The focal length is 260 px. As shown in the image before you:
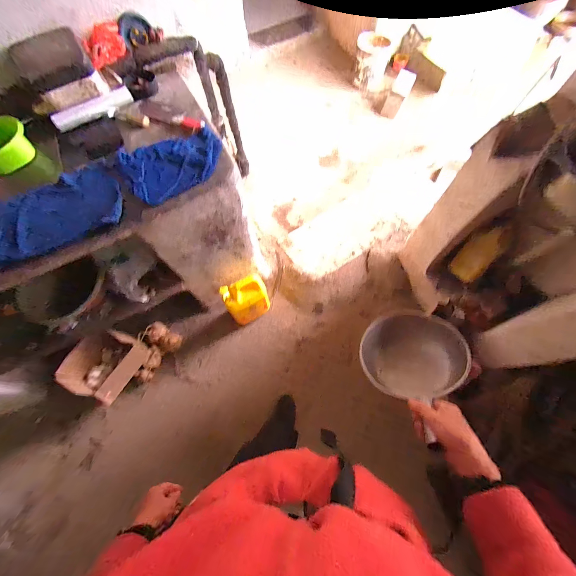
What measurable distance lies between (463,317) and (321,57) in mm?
2242

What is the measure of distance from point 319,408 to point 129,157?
1.176 meters

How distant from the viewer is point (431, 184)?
5.306ft

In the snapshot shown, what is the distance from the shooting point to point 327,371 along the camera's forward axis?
123.2 centimetres

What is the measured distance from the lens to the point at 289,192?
1630mm

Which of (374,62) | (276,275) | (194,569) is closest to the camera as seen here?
(194,569)

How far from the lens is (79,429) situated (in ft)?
3.552

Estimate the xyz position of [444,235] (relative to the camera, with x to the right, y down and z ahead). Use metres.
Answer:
(0.600, -0.200, 1.009)

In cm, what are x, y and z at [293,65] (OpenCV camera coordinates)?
(4.2, -181.2, 214.9)

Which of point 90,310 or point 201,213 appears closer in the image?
point 201,213

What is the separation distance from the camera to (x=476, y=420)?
1033 mm

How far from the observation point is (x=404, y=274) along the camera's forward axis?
128.4cm

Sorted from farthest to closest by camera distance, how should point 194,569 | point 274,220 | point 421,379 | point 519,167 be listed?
point 274,220
point 519,167
point 421,379
point 194,569

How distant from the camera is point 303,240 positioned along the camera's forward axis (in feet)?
4.742

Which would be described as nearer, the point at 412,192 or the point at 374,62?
the point at 412,192

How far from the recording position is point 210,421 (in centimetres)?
116.8

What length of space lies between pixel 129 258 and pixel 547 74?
1886mm

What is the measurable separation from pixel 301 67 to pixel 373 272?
191.5cm

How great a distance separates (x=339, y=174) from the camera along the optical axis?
66.01 inches

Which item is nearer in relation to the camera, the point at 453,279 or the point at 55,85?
the point at 55,85

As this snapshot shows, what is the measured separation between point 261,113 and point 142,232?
2157 mm

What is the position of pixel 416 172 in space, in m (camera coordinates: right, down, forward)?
(0.843, -0.759, 1.734)

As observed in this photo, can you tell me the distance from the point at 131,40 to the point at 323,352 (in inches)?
53.43
